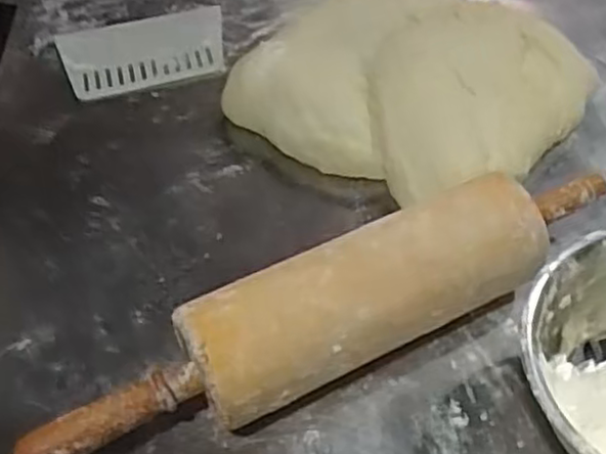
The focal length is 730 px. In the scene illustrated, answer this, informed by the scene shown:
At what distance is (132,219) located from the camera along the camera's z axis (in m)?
0.575

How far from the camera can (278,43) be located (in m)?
0.638

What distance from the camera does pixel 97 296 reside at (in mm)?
532

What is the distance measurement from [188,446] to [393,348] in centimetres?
14.4

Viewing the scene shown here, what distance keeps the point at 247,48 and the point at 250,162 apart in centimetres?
12.8

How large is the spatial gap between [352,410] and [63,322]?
0.690 ft

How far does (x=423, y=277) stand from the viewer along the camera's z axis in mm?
447

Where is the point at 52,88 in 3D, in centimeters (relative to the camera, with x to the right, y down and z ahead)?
(-21.5, -11.8, 65.7)

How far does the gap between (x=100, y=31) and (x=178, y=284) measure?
0.287 metres

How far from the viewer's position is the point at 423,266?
0.446m

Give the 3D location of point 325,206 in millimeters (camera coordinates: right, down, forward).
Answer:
(18, -16, 589)

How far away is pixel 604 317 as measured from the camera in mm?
482

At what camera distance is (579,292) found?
0.461 metres

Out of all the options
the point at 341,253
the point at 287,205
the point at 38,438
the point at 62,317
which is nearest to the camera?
the point at 38,438

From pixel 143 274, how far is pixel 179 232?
0.047 m

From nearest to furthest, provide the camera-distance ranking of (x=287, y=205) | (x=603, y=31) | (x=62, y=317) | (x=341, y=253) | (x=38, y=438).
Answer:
(x=38, y=438)
(x=341, y=253)
(x=62, y=317)
(x=287, y=205)
(x=603, y=31)

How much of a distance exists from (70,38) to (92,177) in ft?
0.535

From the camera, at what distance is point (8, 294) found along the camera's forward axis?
532 mm

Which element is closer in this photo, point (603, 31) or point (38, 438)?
point (38, 438)

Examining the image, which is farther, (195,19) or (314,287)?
(195,19)

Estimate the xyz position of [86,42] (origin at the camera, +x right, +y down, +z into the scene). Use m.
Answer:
(-0.195, -0.166, 0.690)

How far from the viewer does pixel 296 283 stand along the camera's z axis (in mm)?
438

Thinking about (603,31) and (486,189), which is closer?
(486,189)
